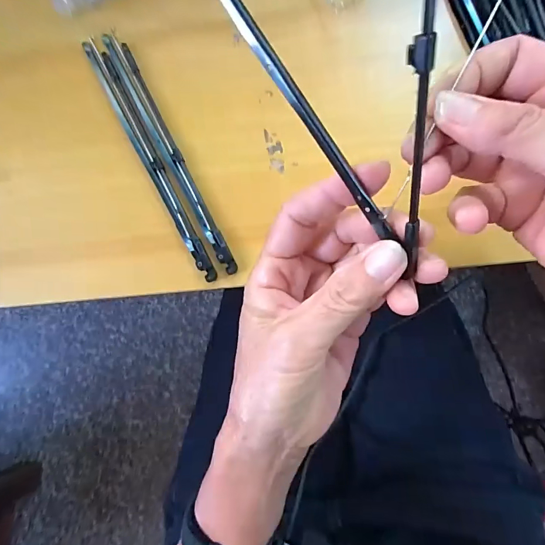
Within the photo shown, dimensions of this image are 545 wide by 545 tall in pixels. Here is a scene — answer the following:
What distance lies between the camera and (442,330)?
1.212 ft

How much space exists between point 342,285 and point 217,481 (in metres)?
0.131

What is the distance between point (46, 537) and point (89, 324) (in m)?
0.439

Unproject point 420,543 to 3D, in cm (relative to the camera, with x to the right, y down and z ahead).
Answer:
(11.8, 21.7, 29.8)

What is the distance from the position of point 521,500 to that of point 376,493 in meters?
0.130

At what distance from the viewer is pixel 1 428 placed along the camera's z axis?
0.778 m

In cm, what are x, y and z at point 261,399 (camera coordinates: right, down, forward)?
(-0.5, 5.9, 17.3)

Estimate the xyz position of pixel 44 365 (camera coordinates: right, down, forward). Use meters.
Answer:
(-0.480, 0.197, 0.786)

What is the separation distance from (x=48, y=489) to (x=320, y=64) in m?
0.921

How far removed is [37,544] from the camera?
0.752 metres

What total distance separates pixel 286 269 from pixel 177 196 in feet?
0.347

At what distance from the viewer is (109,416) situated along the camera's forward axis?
0.771 meters

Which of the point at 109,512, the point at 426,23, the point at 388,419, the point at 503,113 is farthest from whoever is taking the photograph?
the point at 109,512

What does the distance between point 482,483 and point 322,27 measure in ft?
1.245

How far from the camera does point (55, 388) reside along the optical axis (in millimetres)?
783

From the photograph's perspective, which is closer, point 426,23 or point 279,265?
point 279,265

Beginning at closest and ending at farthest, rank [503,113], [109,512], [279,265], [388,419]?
[503,113] → [279,265] → [388,419] → [109,512]

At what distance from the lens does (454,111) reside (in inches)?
5.71

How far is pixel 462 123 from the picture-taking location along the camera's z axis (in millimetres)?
144

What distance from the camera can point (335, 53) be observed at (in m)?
0.249

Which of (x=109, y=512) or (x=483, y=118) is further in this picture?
(x=109, y=512)

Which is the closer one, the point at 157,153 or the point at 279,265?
the point at 279,265

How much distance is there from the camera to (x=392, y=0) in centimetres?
24.6
